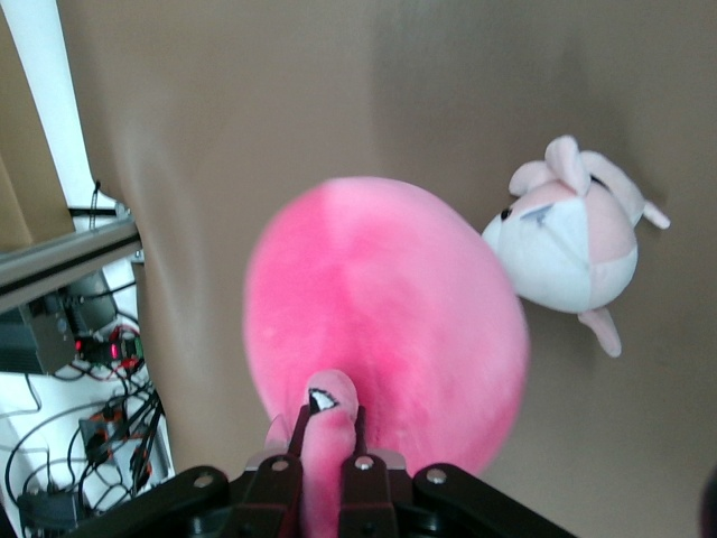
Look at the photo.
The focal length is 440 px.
Question: Find the depth of the spot at (109, 342). A rough figure will do.
Answer: about 66 centimeters

Question: From where the camera stands, is the spot at (505, 93) or the pale pink-and-white puppy plush seen at (571, 241) closer?
Answer: the pale pink-and-white puppy plush seen at (571, 241)

Question: Find the distance between the spot at (55, 224) and the camera. A rough figure will do.
Answer: about 58 centimeters

